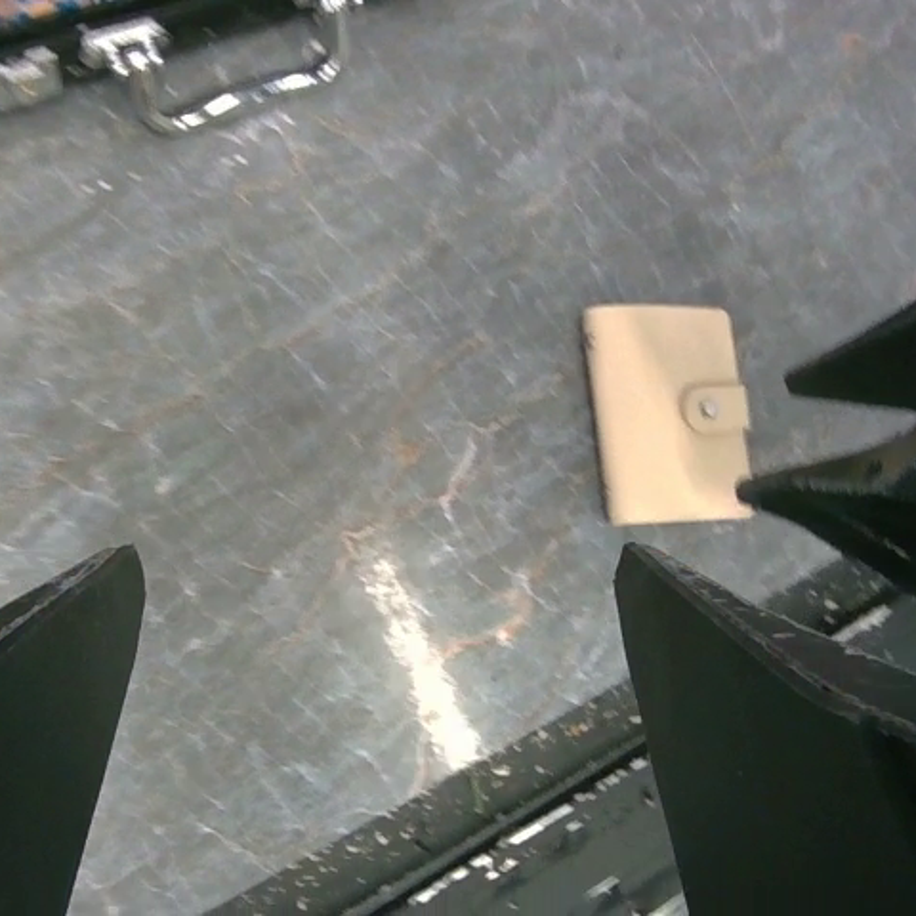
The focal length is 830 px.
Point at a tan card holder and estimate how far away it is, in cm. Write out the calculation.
Position in the image: (665, 380)
Edge pixels: (660, 305), (681, 522)
Size in the image = sqrt((681 - 660)^2 + (522 - 305)^2) = 218 px
Actual size: about 10.9 cm
Depth = focal length * actual size / size in the image = 830 * 10.9 / 218 = 41.5 cm
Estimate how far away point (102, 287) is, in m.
0.344
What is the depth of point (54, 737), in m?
0.108
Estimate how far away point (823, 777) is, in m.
0.079
